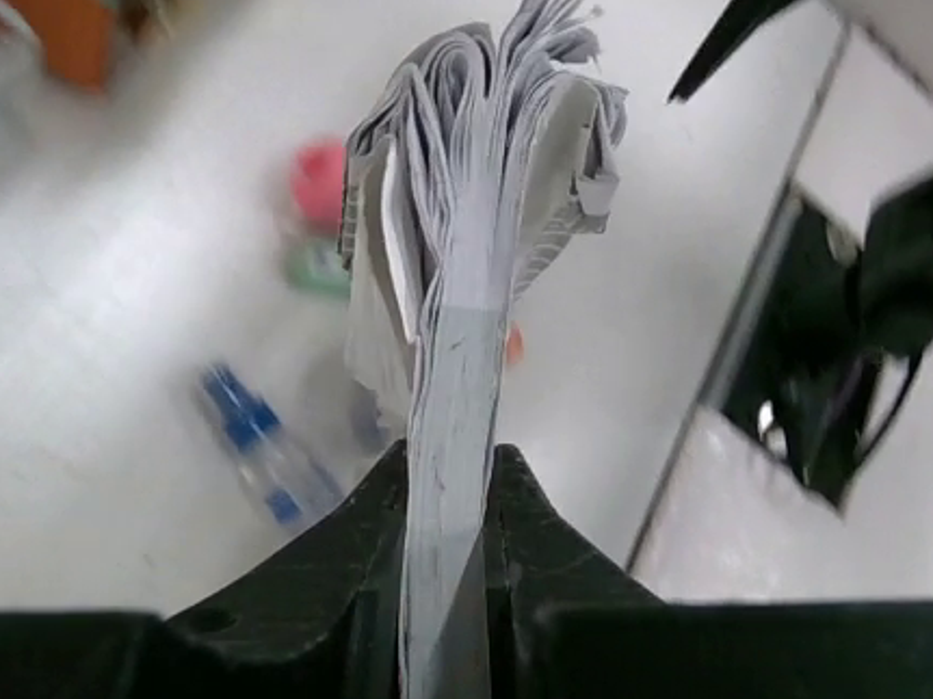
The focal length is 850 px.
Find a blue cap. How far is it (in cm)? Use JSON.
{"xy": [247, 418], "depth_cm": 37.4}
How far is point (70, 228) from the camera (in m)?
0.382
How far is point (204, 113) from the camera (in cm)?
42.5
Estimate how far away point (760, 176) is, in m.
0.609
